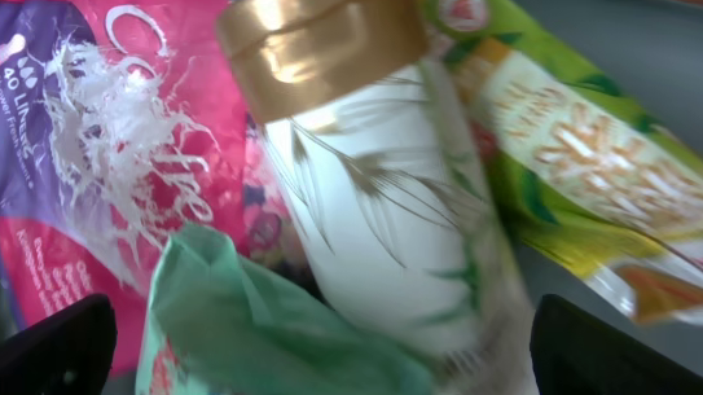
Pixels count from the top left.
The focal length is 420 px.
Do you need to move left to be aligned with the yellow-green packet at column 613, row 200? no
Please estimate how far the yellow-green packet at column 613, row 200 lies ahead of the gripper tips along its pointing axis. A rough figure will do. roughly 0.03 metres
